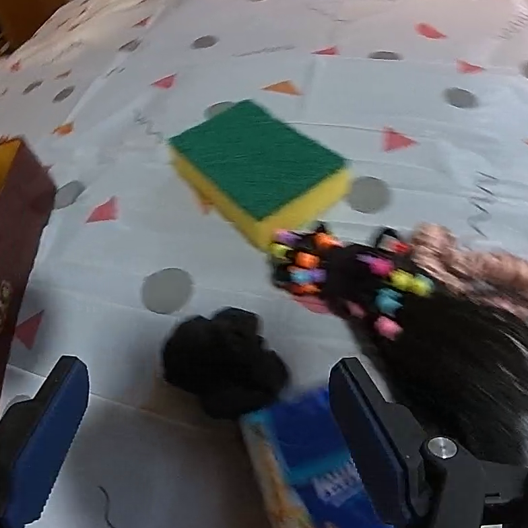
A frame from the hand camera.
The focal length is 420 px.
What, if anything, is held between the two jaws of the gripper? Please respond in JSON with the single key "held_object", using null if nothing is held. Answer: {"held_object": null}
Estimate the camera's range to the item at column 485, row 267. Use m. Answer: 0.177 m or so.
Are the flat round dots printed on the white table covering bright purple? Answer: No, the round dots printed on the white covering are grey.
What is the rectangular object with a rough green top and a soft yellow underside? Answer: A cleaning sponge
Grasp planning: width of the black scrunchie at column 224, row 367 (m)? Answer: The black scrunchie at column 224, row 367: about 0.044 m.
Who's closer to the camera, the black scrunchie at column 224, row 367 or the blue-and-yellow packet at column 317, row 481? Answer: The blue-and-yellow packet.
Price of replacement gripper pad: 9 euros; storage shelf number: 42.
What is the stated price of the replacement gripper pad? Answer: 9 euros
